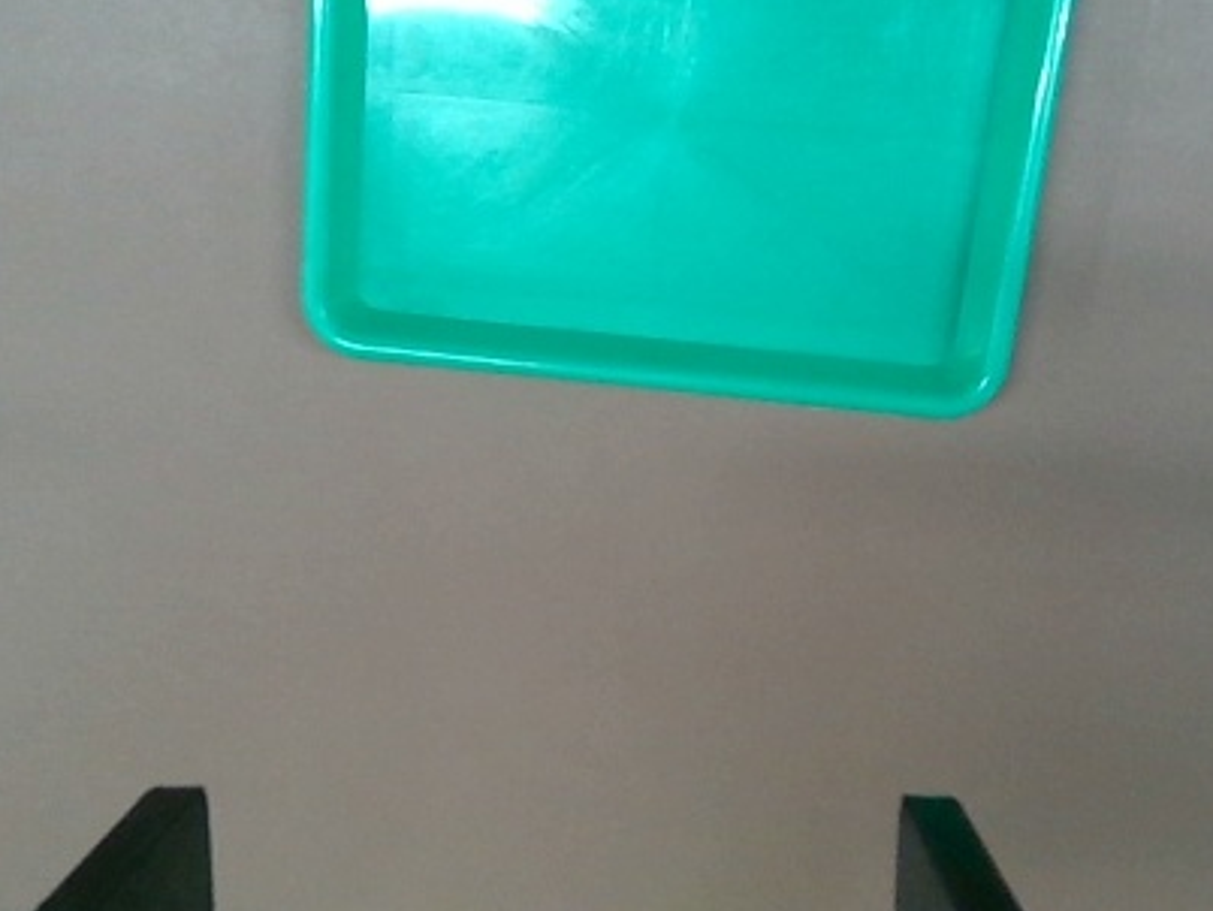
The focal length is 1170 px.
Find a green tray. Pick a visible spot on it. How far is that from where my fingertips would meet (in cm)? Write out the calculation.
Where the fingertips would meet: at (554, 865), depth ≈ 16.4 cm
Green tray: at (683, 95), depth ≈ 55.0 cm
Ahead = object depth − fingertip depth = 55.0 − 16.4 = 38.6 cm
Right of the fingertips ≈ 3.6 cm
Down from the fingertips ≈ -21.7 cm
Total distance = √(ahead² + right² + down²) = √(38.6² + 3.6² + (-21.7)²) = 44.4 cm
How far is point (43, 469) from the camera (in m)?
0.61
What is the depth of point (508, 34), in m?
0.55
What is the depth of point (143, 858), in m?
0.13
